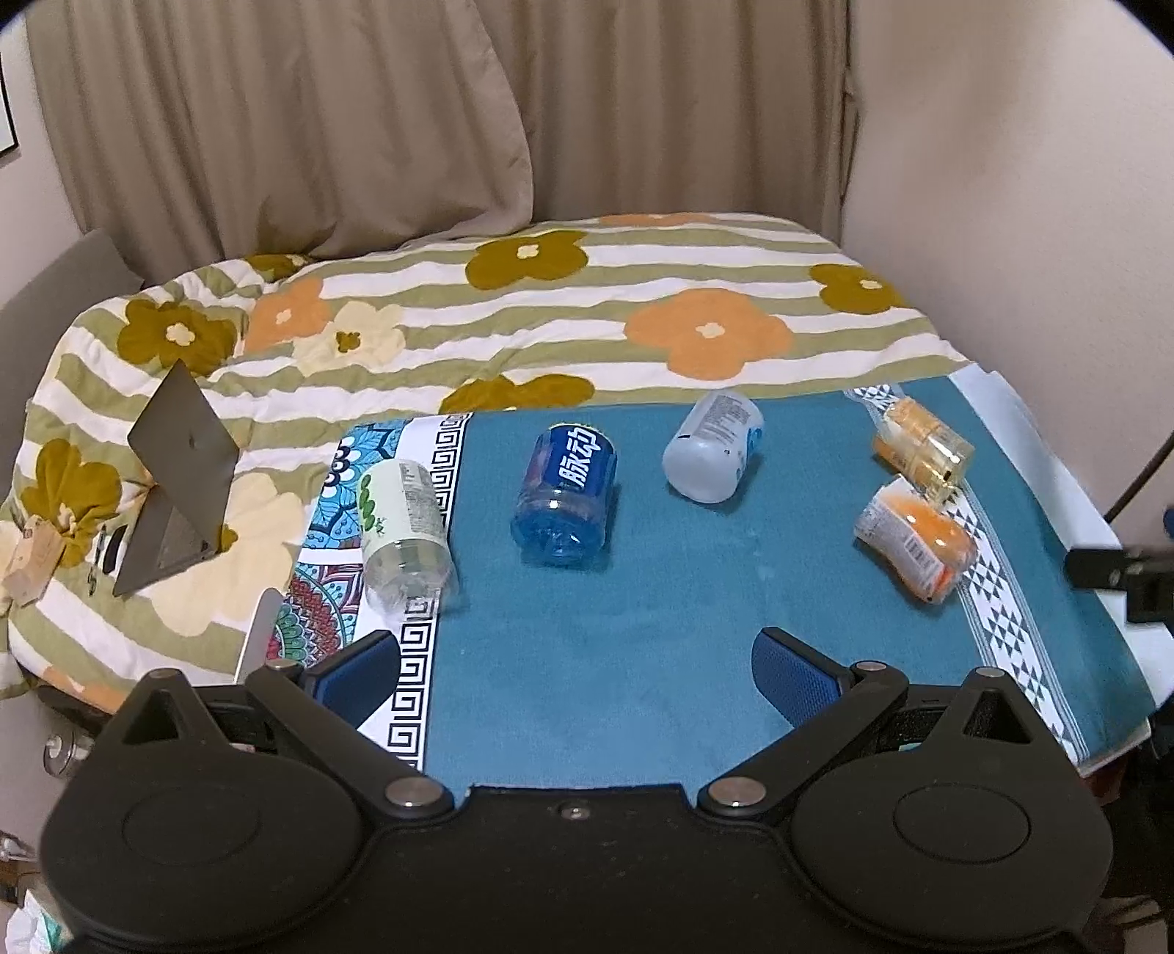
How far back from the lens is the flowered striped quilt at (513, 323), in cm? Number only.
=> 99.3
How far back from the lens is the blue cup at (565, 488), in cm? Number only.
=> 35.5
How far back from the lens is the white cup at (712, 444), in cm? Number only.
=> 37.6
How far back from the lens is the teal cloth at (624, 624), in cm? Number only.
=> 35.5
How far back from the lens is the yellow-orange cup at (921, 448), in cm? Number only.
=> 39.8
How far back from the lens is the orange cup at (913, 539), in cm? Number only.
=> 32.1
